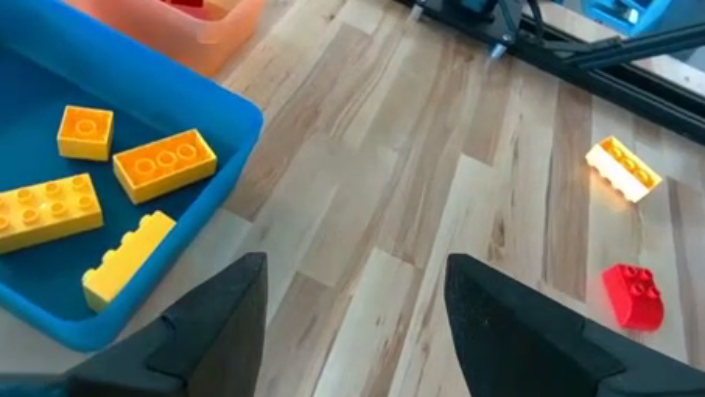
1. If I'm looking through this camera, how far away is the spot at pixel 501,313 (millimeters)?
82
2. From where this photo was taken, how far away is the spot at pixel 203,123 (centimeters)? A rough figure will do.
37
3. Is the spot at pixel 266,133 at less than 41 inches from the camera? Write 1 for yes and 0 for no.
1
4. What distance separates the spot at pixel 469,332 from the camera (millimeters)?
95
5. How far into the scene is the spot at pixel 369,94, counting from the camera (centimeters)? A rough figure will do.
49
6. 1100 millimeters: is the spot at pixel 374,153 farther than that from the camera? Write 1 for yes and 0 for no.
0
